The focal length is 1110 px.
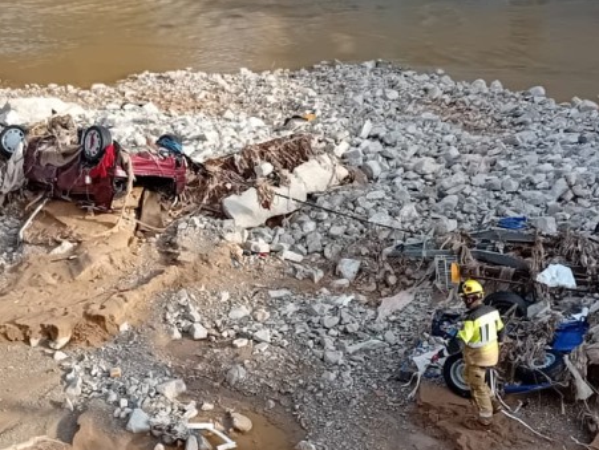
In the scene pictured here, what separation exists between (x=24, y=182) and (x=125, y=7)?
49.6ft

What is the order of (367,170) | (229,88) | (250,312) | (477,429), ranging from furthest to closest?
(229,88), (367,170), (250,312), (477,429)

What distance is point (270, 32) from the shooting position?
2389 cm

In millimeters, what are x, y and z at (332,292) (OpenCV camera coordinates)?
(329, 675, 11152)

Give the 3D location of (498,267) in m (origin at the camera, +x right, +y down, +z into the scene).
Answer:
(1.92, 0.41, 10.81)

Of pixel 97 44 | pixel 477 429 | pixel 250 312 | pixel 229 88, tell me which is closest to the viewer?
pixel 477 429

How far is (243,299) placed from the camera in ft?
36.3

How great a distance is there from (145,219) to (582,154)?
581cm

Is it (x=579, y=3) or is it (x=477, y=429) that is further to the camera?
(x=579, y=3)

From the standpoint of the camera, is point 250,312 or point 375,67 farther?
point 375,67

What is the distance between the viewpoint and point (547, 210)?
12.5m

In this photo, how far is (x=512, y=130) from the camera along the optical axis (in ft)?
52.3

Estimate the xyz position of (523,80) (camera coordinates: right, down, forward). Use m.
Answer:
(3.99, -2.59, 19.87)

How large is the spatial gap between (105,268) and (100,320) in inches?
41.9

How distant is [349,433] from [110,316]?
2872 mm

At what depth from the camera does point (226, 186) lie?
41.7 ft

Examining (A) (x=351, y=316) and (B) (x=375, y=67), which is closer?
(A) (x=351, y=316)

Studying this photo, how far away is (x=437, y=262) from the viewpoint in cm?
1101

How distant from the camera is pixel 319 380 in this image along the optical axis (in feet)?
32.2

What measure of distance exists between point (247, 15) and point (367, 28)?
3.21 m

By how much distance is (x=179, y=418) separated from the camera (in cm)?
925

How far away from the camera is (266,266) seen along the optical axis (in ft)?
38.4

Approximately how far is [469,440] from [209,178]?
16.6 ft
